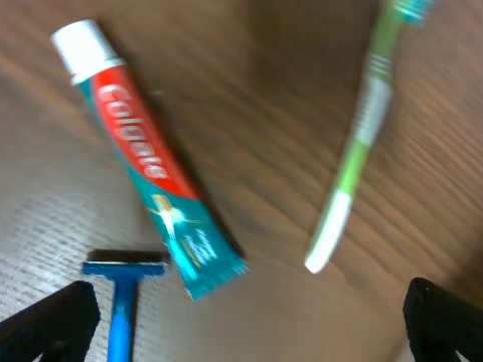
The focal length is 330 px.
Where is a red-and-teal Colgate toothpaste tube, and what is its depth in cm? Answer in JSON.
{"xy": [210, 262], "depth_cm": 17.6}
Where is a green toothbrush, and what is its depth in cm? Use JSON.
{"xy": [391, 21], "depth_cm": 19.6}
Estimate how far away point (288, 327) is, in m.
0.206
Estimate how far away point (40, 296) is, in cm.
17.0
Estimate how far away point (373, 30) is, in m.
0.196
